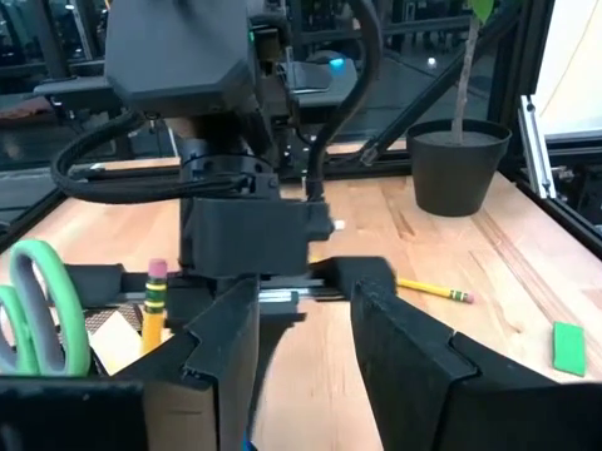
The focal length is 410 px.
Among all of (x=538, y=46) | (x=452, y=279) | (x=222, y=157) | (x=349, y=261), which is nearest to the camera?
(x=222, y=157)

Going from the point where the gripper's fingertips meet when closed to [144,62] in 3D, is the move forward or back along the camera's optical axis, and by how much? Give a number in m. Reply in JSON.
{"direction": "forward", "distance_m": 0.031}

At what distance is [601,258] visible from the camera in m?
0.452

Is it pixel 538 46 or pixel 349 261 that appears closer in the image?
pixel 349 261

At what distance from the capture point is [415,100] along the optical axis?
630 millimetres

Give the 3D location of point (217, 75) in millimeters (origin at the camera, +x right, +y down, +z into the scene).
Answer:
(-30, -53, 143)

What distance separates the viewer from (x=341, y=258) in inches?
9.16

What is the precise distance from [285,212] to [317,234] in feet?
0.065

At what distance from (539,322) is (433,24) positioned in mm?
3728

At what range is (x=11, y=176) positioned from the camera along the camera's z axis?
10.915 ft

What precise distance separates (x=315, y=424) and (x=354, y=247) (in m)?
0.240

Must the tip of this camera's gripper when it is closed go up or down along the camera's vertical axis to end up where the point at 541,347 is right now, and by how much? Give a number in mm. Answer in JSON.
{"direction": "down", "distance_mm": 78}

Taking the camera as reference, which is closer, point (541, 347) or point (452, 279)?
point (541, 347)

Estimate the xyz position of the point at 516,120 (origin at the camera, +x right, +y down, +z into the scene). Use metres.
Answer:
(0.315, -0.154, 0.622)

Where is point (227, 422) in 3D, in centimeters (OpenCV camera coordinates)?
(-1.2, 3.3, 6.6)

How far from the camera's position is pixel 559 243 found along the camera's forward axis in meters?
0.475

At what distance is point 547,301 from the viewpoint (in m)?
0.389

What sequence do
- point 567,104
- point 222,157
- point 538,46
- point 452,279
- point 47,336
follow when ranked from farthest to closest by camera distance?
point 567,104
point 538,46
point 452,279
point 222,157
point 47,336

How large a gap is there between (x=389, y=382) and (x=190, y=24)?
0.443 ft

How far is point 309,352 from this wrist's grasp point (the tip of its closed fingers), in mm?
251

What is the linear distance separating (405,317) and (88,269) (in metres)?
0.174

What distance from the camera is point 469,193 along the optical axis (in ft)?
1.704

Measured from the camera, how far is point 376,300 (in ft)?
0.296

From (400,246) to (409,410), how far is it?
0.425m

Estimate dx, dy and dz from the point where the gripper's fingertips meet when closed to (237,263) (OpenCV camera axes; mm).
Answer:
(-28, -4, 56)

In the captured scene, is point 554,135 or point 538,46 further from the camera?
point 554,135

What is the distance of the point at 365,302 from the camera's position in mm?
92
